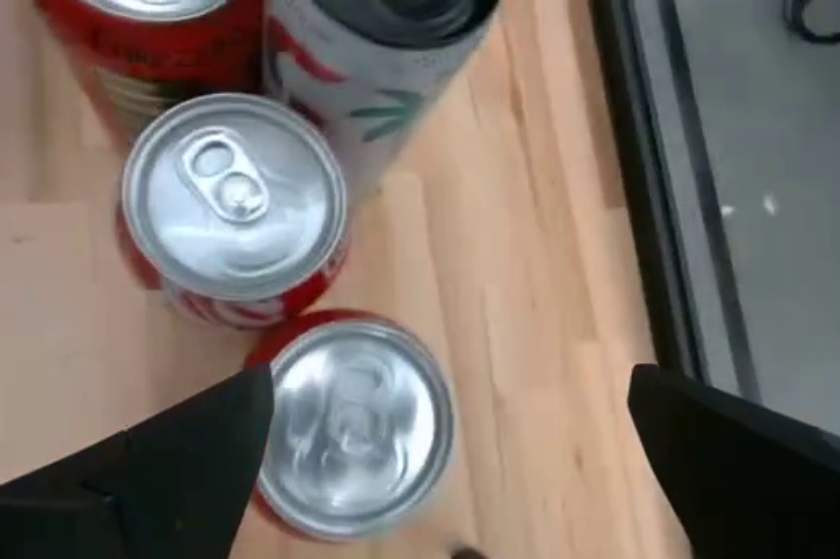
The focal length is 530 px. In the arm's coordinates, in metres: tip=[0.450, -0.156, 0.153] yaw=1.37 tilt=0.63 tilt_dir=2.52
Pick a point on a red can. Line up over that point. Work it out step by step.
Red can: pixel (159, 50)
Going straight down, the gripper lands at: (411, 389)
Offset right in the image ≈ -0.071 m
Offset up in the image ≈ 0.092 m
Image right, in the arm's axes = (cos(yaw), sin(yaw)) = (cos(1.37), sin(1.37)) = (0.199, 0.980)
Image up, in the arm's axes = (-sin(yaw), cos(yaw)) = (-0.980, 0.199)
Move = offset right × image right + offset up × image up = -0.071 × (0.199, 0.980) + 0.092 × (-0.980, 0.199) = (-0.104, -0.051) m
New position = tip + move = (0.450, -0.156) + (-0.104, -0.051) = (0.346, -0.207) m
Distance to move = √((-0.104)² + (-0.051)²) = 0.116 m
Already lined up (within 0.02 m)? 0.116 ≥ 0.02, so no
